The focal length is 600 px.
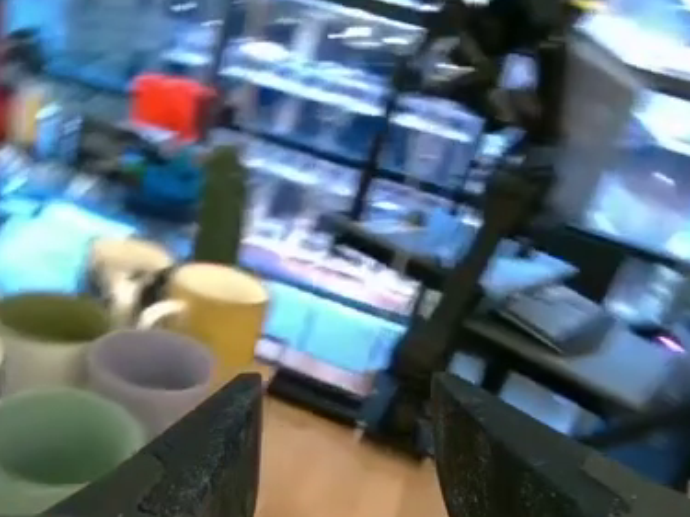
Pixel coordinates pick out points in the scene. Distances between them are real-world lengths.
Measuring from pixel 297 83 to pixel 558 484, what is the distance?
304.4 cm

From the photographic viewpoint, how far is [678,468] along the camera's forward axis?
2.648ft

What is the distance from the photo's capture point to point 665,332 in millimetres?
1682

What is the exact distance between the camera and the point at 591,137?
1281 mm

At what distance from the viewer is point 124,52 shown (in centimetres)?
292.4

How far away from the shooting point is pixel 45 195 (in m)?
2.931

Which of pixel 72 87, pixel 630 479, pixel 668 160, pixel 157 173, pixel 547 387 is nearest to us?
pixel 630 479

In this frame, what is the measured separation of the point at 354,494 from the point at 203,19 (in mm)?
2697

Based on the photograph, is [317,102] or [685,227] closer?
[317,102]

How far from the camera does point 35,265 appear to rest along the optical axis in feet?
8.906

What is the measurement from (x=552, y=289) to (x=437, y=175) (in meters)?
1.228

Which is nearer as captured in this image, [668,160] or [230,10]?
[230,10]

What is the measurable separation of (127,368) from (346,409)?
0.510 m

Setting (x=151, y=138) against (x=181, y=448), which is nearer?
(x=181, y=448)

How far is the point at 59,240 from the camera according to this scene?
296.0 cm

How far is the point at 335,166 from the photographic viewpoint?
3059 mm

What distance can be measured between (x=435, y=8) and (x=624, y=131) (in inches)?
35.24

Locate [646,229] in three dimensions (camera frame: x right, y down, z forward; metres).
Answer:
(1.579, -0.149, 3.306)

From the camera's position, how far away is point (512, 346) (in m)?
1.258

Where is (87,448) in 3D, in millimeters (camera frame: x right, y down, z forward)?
(-153, 112, 333)

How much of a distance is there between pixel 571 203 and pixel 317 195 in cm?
187.6

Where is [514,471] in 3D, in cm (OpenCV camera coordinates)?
(2.0, 2.6, 7.3)

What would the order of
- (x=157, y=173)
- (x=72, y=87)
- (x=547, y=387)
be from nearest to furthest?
(x=547, y=387)
(x=157, y=173)
(x=72, y=87)
